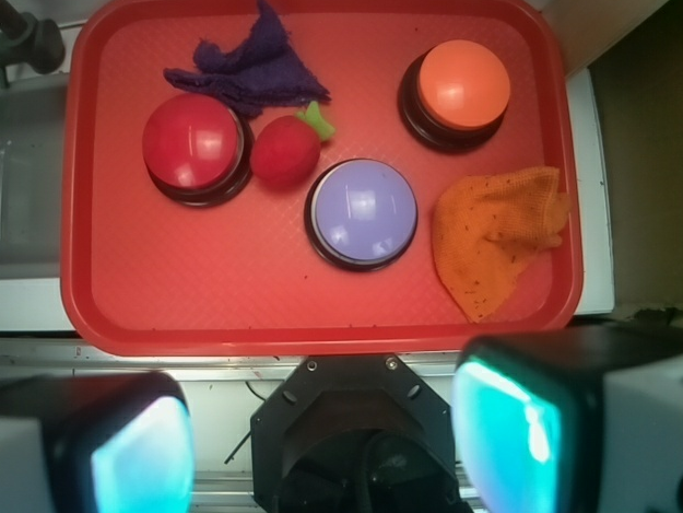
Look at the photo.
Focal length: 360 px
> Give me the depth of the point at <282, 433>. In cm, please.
Roughly 25.0 cm from the viewpoint.
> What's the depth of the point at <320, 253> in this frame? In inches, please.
That's 11.1 in.
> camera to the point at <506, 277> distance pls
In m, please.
About 0.284 m from the camera.
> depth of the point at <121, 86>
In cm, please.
That's 28.9 cm.
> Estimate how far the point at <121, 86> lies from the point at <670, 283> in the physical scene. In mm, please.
They're about 468 mm apart.
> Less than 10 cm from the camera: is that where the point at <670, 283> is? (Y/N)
N
